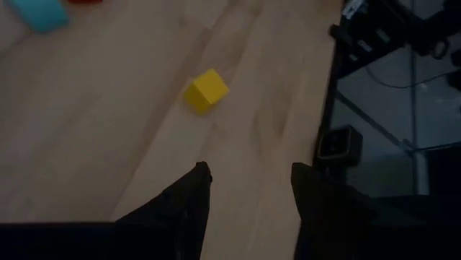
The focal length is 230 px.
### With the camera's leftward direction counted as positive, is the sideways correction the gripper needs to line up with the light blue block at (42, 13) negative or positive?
Positive

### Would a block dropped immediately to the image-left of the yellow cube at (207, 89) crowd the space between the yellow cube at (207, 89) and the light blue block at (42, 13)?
Yes

